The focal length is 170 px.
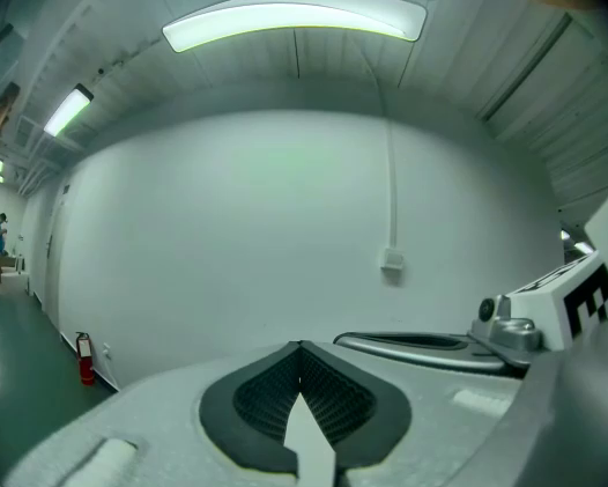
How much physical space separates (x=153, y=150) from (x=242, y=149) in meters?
0.791

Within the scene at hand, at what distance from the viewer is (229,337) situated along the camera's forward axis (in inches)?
28.06

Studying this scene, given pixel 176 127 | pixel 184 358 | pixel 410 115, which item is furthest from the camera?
pixel 176 127

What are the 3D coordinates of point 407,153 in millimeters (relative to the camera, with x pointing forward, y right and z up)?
(837, 568, 507)

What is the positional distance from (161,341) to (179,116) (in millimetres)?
1582

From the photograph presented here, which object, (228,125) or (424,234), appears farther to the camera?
(228,125)

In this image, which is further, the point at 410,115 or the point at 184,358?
the point at 410,115

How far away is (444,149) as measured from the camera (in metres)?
0.836

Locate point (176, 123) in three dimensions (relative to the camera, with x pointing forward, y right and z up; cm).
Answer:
(102.0, -96.1, 93.4)

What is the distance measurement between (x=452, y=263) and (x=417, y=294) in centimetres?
25.7

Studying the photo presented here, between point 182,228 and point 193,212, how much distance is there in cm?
10.9

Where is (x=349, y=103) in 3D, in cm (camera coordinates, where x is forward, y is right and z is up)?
(93.1, 28.4, 88.3)

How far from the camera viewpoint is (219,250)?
0.797 m

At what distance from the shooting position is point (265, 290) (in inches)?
29.39

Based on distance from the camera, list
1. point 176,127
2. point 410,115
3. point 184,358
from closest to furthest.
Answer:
point 184,358, point 410,115, point 176,127

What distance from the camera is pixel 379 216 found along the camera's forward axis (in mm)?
778

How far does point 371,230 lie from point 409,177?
0.377 meters

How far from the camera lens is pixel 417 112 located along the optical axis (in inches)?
35.45

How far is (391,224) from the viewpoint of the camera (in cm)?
76.7

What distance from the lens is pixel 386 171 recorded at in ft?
2.694

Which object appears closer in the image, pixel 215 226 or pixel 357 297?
pixel 357 297

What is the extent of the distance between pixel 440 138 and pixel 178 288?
1759 mm

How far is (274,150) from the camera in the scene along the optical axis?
2.902ft
